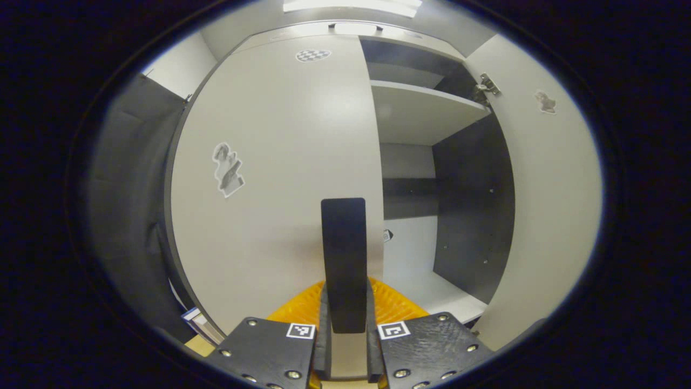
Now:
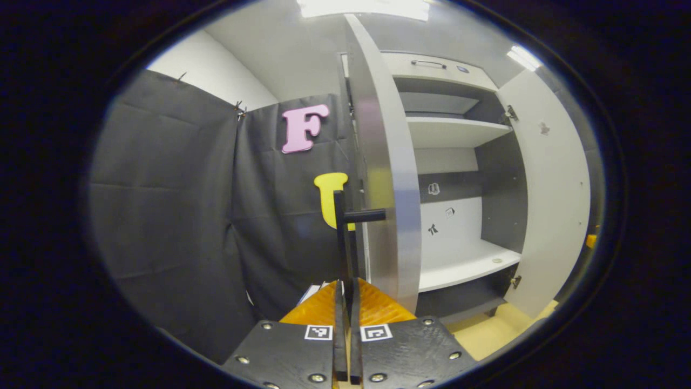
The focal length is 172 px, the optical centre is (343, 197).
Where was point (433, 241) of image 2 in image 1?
hidden
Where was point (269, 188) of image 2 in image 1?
hidden
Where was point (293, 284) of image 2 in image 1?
hidden
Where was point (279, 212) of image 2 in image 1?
hidden
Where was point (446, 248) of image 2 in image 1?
hidden
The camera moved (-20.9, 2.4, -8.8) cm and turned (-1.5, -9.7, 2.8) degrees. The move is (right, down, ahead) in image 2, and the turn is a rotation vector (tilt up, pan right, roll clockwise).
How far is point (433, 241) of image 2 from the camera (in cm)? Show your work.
Same point in image 1: hidden, so can't triangulate
Depth ≈ 58.4 cm
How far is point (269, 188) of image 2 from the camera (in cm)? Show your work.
Same point in image 1: hidden, so can't triangulate
Depth ≈ 91.5 cm
